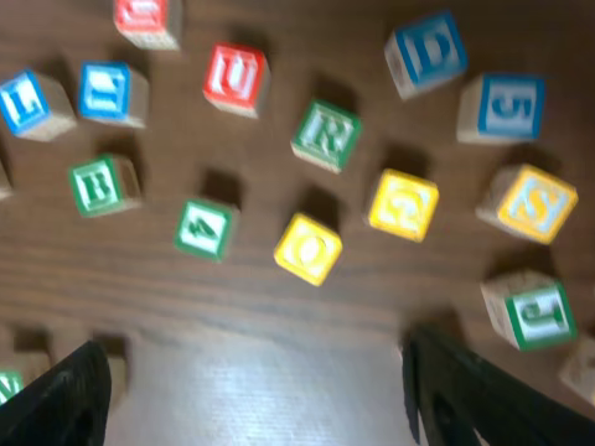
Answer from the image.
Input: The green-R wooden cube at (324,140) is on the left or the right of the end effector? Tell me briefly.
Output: From what I can see, right.
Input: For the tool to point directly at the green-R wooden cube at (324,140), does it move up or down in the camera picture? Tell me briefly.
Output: Up from the camera's view.
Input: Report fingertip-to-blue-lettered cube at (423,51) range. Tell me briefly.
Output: 19.2 cm, roughly.
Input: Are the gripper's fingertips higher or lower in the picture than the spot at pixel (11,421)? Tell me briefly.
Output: In the picture, the gripper's fingertips appear higher than the spot at pixel (11,421).
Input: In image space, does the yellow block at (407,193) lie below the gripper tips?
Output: No.
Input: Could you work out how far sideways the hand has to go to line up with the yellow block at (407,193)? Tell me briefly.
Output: Approximately 8.5 cm to the right.
